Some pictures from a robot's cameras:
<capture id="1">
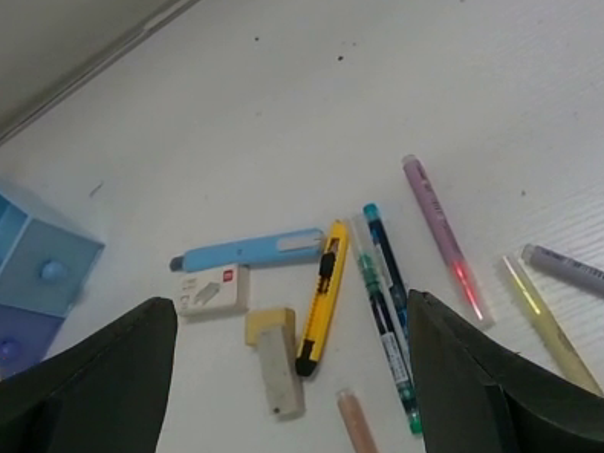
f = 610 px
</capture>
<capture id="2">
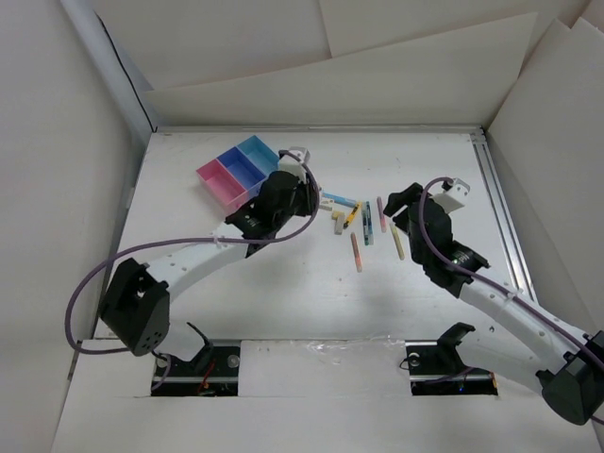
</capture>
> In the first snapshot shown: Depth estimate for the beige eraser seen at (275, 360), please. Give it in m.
0.378
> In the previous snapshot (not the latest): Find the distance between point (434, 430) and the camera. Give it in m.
0.118
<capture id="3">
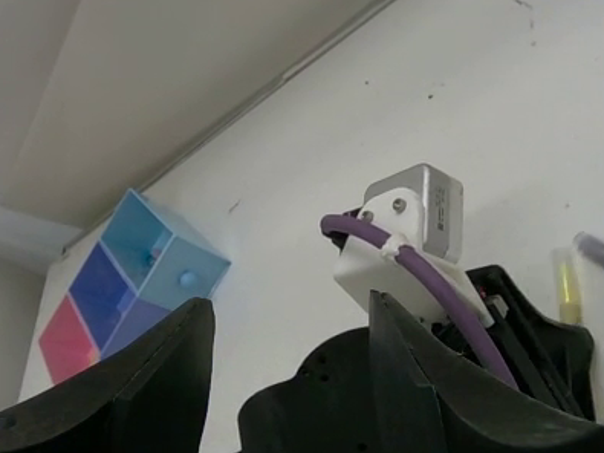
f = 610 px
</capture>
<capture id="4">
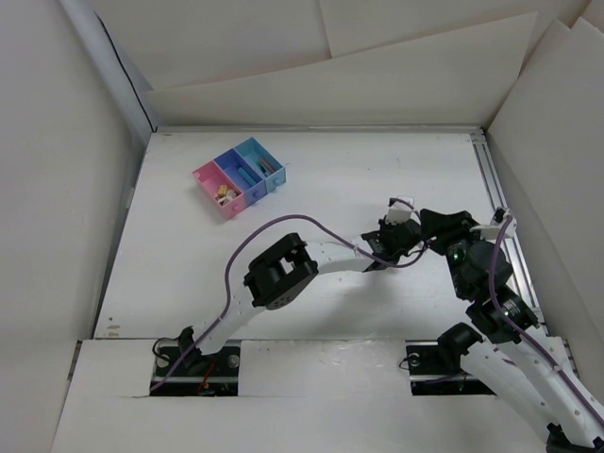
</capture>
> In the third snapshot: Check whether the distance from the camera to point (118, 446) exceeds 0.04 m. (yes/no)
yes
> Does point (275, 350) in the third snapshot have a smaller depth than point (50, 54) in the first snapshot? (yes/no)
yes
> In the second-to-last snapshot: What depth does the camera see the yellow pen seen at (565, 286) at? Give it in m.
0.372
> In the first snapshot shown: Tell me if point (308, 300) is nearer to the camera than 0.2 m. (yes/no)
no
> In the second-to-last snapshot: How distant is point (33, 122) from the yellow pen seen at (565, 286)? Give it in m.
0.737
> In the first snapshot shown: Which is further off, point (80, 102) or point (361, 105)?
point (80, 102)
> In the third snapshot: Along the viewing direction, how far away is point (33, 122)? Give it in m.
0.842
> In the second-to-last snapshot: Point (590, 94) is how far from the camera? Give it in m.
0.421
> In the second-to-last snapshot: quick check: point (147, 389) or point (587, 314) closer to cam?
point (147, 389)
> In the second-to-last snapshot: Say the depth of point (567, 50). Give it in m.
0.452
